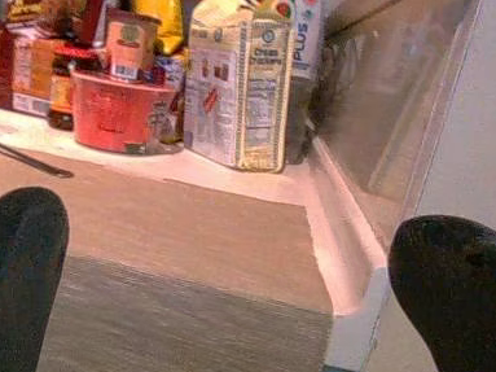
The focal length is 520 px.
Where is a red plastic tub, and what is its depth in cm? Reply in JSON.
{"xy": [121, 114], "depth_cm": 57.9}
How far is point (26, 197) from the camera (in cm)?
8.9
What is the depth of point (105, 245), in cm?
32.8
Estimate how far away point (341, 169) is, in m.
0.52
